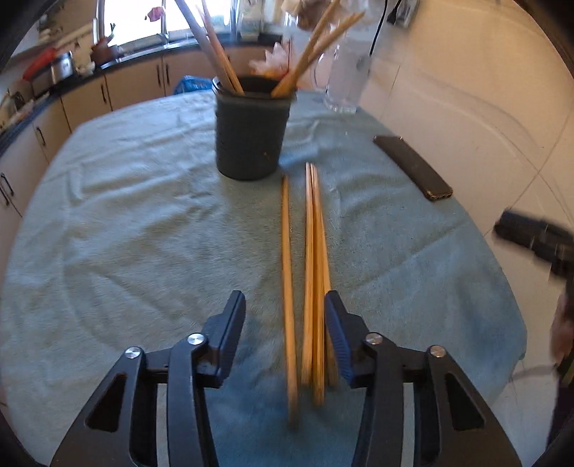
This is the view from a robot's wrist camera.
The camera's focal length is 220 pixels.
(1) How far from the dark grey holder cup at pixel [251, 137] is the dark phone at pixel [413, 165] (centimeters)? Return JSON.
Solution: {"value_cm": 27.3}
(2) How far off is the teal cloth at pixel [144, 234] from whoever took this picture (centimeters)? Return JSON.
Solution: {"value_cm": 17.3}
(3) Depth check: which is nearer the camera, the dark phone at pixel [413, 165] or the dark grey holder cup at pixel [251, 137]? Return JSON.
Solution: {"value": "dark grey holder cup"}
